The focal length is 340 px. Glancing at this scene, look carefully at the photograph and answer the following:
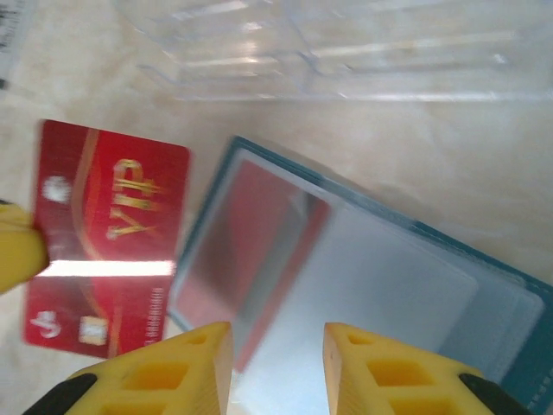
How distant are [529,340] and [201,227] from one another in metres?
0.140

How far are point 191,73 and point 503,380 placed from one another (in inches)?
8.61

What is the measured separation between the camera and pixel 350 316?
12.7 cm

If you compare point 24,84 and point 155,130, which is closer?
point 155,130

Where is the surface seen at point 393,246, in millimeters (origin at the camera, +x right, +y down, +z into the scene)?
(42, 13, 123)

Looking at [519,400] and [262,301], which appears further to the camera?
[262,301]

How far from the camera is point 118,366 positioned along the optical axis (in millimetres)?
67

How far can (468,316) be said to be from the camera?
0.108m

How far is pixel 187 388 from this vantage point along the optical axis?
59 millimetres

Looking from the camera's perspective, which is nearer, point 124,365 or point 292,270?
point 124,365

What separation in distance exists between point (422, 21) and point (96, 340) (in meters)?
0.182

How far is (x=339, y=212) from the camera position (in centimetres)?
13.8

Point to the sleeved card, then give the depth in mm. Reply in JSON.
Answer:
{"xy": [251, 250], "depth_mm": 155}

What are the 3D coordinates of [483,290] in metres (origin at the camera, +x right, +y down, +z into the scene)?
(0.066, 0.026, 0.108)

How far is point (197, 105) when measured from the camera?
8.21 inches

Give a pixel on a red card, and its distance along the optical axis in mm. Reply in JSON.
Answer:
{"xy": [108, 233], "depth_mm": 121}

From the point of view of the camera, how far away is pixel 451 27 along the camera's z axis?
134 millimetres

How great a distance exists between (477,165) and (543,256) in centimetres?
3.6

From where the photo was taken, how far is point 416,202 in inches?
5.15
